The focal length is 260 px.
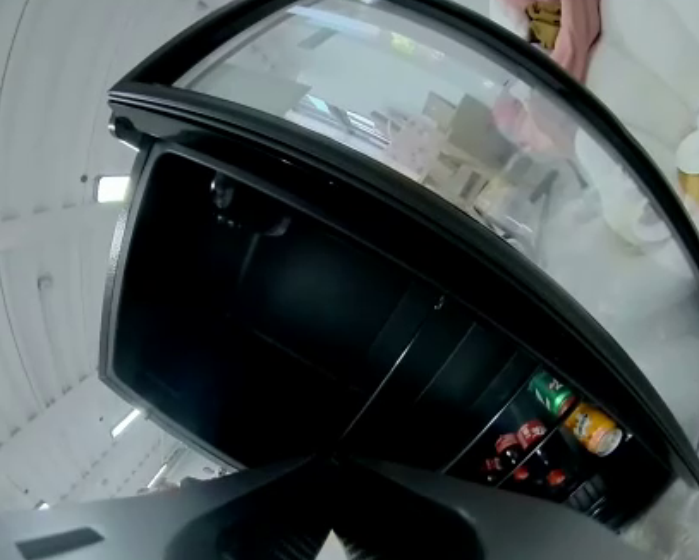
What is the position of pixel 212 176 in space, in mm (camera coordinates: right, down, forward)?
(-162, -131, 288)

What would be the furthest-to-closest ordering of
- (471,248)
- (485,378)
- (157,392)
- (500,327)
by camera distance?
(485,378)
(157,392)
(500,327)
(471,248)

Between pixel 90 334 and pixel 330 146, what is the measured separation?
10.438ft

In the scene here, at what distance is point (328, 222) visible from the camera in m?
0.217

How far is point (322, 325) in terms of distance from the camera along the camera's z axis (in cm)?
54.5

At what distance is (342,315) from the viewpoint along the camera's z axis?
53.8 centimetres

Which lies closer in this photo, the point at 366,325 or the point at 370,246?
the point at 370,246

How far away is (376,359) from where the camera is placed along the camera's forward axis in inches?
21.42

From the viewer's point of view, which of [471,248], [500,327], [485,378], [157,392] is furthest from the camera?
[485,378]

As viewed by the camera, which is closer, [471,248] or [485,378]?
[471,248]

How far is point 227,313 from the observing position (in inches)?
21.90

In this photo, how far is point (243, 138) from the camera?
163 millimetres

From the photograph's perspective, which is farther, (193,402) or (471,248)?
(193,402)

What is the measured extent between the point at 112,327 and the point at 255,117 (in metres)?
0.301

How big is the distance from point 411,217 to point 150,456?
21.253ft

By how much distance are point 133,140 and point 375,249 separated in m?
0.274

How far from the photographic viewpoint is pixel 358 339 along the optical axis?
542mm

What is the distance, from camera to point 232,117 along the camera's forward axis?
158 millimetres

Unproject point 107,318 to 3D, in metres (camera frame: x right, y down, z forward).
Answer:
(-0.304, 0.036, 0.250)

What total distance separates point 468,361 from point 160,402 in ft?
1.889

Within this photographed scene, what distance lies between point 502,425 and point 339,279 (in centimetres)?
48.8

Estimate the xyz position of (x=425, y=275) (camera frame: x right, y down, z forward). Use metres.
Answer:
(0.063, -0.005, 0.218)

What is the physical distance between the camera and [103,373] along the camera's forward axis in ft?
0.874
